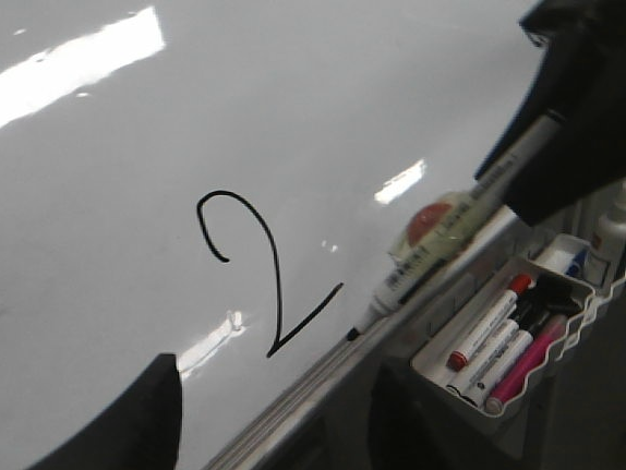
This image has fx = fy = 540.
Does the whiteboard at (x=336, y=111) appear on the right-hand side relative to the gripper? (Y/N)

Y

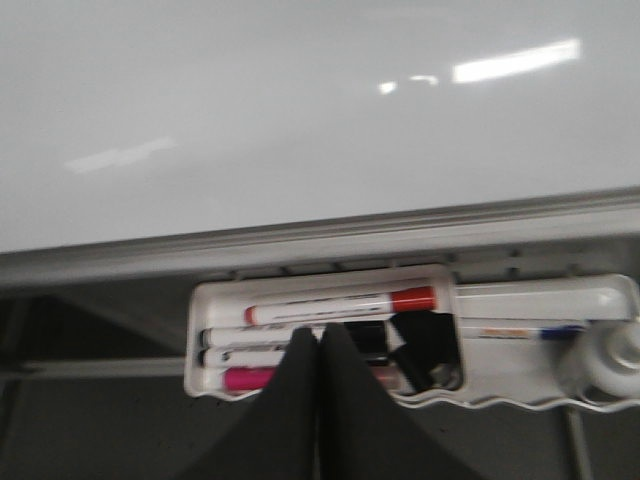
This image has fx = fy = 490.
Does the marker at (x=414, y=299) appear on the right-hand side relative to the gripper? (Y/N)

Y

